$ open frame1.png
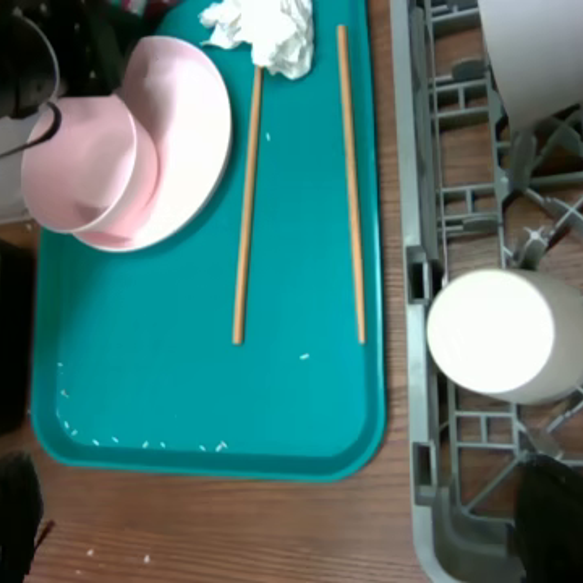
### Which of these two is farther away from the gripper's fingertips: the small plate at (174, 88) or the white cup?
small plate

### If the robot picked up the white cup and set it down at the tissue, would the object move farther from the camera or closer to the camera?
farther

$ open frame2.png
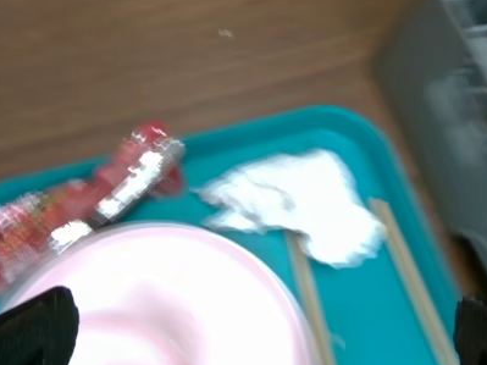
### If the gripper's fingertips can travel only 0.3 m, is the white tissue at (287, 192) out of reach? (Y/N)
N

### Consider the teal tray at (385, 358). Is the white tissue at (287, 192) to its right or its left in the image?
left

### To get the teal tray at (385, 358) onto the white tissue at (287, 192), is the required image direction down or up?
up

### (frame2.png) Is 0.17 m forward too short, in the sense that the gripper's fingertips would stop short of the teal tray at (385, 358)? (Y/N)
N

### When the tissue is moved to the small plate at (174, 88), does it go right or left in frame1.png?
left

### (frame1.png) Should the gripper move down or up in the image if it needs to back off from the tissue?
down

